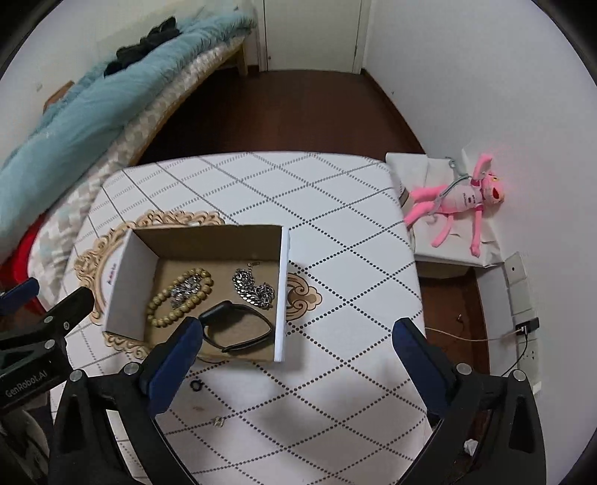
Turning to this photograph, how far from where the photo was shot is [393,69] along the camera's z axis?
1.043 metres

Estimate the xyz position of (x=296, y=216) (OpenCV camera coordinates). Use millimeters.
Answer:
(-1, -49, 300)

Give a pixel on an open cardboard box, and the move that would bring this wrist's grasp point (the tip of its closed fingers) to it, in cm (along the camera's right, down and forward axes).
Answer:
(123,284), offset (-18.6, -0.4, 6.4)

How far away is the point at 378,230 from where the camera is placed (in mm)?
291

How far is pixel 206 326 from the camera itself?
0.229 meters

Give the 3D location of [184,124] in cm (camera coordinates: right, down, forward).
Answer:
(-70.9, -82.3, 116.6)

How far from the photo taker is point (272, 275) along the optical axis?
0.259 m

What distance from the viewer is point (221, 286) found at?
25.3cm

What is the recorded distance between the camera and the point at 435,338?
0.624 meters

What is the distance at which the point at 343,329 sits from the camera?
23.4cm

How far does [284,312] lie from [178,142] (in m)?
1.308

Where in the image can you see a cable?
(522, 328)

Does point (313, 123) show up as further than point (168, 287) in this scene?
Yes

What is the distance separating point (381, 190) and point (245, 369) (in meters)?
0.303

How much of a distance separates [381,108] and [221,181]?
58.51 inches

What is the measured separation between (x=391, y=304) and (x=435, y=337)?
1.850 feet

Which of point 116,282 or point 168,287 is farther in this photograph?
point 168,287

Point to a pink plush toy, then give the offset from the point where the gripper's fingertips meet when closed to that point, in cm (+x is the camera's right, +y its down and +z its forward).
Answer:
(459, 198), offset (50.0, -20.7, 43.4)

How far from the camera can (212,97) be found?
1344mm

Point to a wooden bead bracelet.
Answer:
(161, 313)

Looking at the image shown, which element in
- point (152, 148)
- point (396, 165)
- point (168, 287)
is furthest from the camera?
point (152, 148)

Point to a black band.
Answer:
[237, 330]

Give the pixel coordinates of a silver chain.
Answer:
(254, 289)
